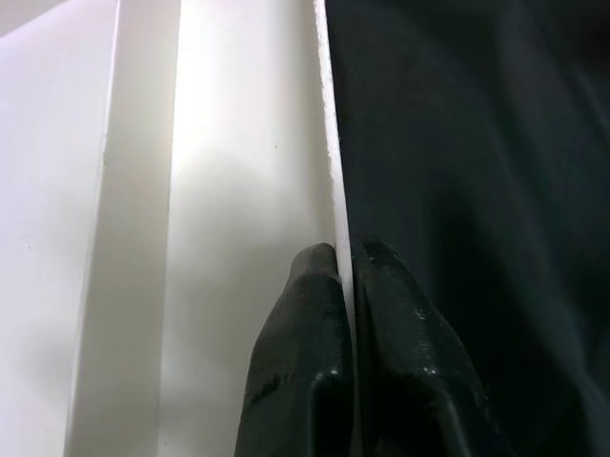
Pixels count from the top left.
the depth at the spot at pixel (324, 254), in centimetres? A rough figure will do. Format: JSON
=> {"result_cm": 8}
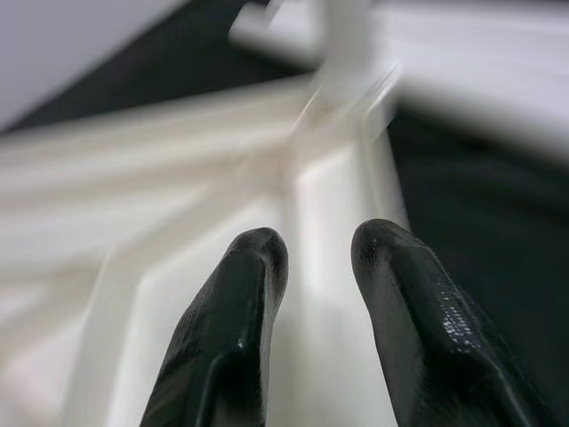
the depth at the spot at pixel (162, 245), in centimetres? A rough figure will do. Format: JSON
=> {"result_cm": 19}
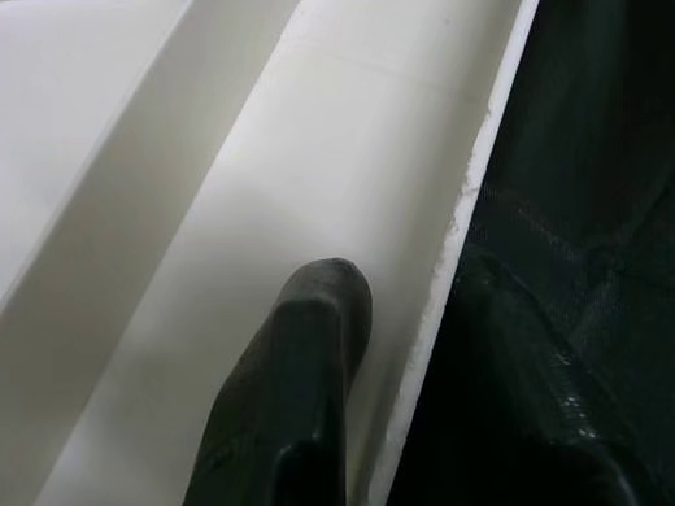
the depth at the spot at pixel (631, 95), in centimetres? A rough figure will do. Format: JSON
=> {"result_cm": 13}
